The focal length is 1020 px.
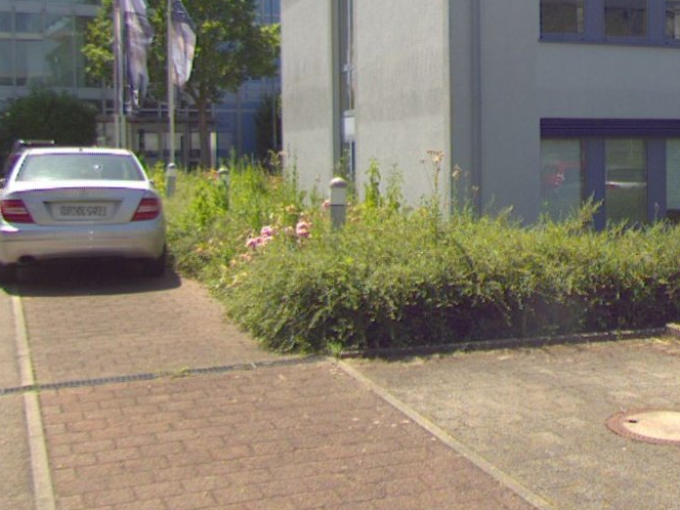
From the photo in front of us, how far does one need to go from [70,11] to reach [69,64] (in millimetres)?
2615

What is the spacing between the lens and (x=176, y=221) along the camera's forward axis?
14093 millimetres

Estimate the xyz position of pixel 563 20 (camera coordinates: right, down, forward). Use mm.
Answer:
(3730, -3779, 16550)

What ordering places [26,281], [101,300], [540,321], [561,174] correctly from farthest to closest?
1. [561,174]
2. [26,281]
3. [101,300]
4. [540,321]

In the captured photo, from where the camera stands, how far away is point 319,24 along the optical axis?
2418cm

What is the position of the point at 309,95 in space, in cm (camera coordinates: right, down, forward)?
(-69, -378, 2544)

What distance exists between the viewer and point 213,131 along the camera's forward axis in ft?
152

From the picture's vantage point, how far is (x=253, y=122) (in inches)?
1984

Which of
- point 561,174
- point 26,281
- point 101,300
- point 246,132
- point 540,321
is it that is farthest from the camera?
point 246,132

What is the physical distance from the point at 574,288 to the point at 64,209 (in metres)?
5.66

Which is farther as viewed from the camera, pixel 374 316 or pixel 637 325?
pixel 637 325

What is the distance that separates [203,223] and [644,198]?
864cm

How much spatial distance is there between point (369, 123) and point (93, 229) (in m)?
10.0

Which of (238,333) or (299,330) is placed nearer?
(299,330)

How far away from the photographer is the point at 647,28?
16887 millimetres

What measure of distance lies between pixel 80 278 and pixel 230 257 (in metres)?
1.93

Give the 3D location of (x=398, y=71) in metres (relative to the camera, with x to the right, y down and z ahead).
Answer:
(1.09, -3.21, 18.47)

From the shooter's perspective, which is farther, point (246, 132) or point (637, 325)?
point (246, 132)

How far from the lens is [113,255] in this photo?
1156 cm

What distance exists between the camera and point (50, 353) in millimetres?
7765

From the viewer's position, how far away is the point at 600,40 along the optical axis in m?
16.5

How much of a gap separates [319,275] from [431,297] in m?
0.85

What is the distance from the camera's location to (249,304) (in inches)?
335
